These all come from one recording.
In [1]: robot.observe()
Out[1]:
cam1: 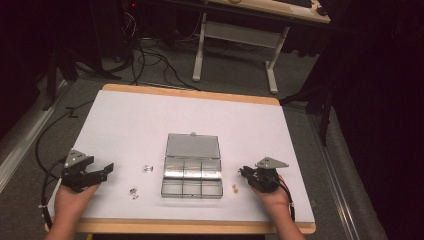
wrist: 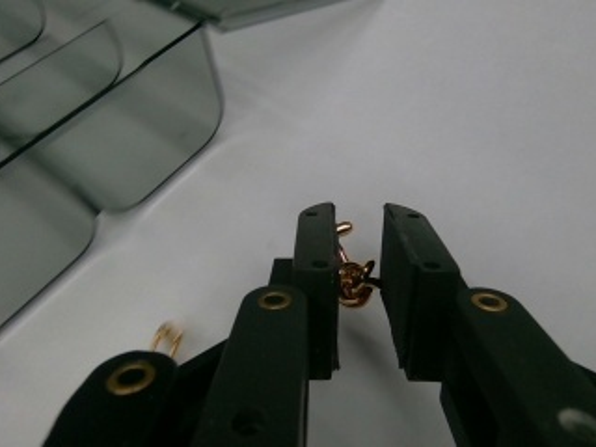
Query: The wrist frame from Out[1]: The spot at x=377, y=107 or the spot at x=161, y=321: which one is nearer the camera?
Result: spot at x=161, y=321
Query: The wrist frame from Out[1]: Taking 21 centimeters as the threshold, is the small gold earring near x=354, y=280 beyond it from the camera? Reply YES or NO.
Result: NO
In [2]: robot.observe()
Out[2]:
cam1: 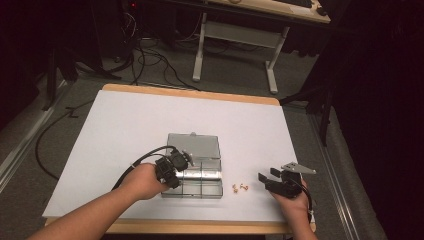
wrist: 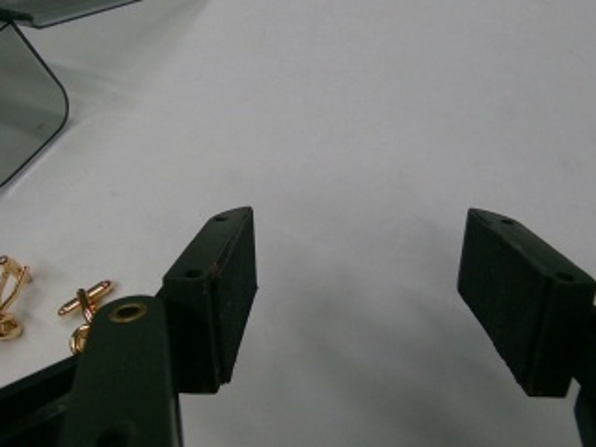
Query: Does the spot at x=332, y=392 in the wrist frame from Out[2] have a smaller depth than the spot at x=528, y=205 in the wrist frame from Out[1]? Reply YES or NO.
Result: YES
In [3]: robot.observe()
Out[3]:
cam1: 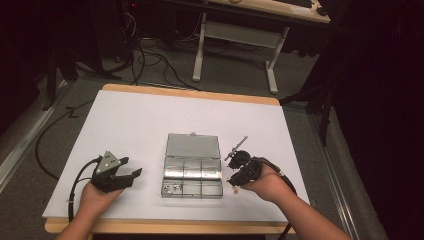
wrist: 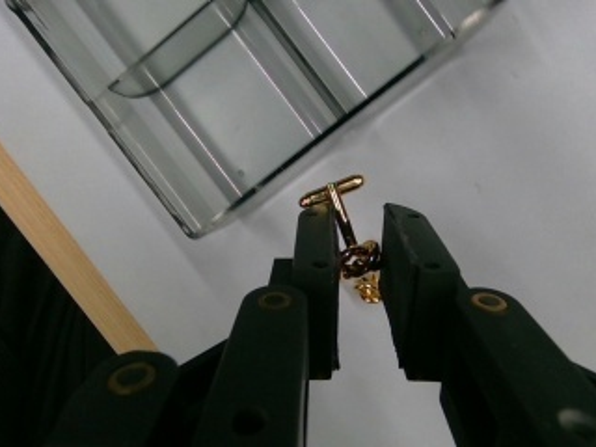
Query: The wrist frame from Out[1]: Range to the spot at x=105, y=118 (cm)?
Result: 12
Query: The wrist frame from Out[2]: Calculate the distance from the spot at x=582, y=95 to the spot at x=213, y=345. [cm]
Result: 17
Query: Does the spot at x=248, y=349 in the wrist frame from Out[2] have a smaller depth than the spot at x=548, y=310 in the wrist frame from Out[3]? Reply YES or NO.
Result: YES
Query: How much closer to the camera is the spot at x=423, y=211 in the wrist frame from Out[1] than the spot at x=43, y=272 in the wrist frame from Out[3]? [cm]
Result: 11
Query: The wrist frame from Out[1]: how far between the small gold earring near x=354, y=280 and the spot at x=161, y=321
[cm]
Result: 6
